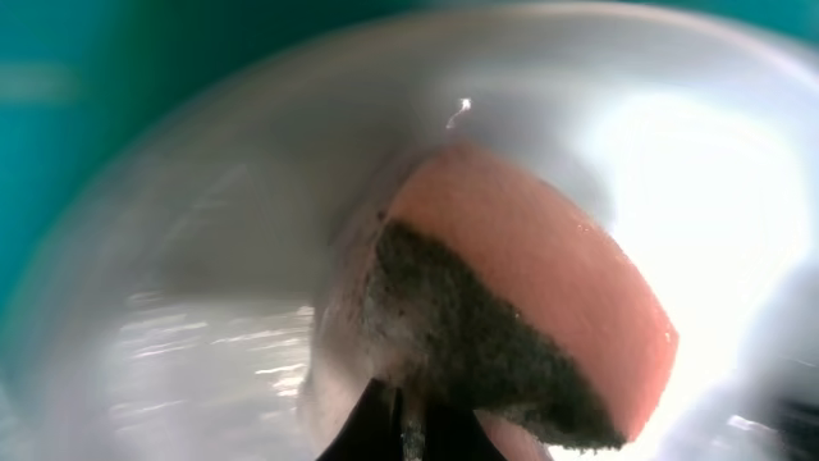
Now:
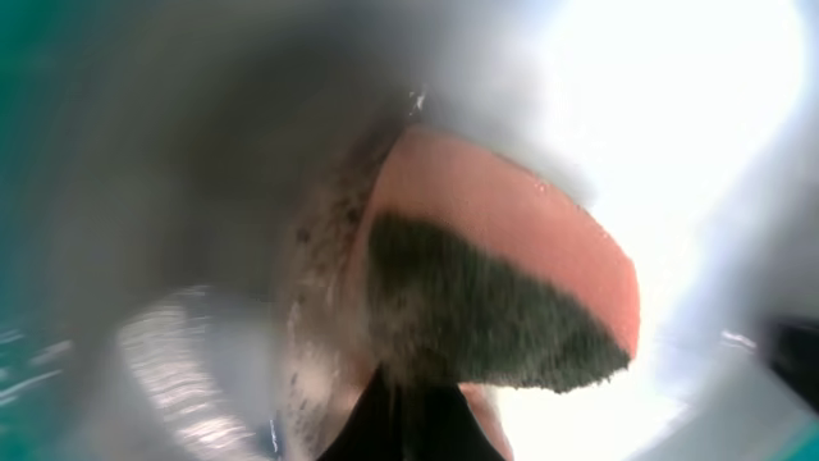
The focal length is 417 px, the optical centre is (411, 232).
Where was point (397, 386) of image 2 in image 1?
on the gripper
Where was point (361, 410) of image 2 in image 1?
on the gripper
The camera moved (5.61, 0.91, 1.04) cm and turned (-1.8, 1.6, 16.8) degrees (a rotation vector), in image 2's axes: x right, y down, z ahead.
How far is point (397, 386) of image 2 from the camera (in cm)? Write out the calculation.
Match in image 1: it moves with the camera, so can't triangulate
Depth ~ 7.8 cm
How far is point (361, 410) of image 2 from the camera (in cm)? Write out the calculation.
Match in image 1: it moves with the camera, so can't triangulate
Depth ~ 6.8 cm
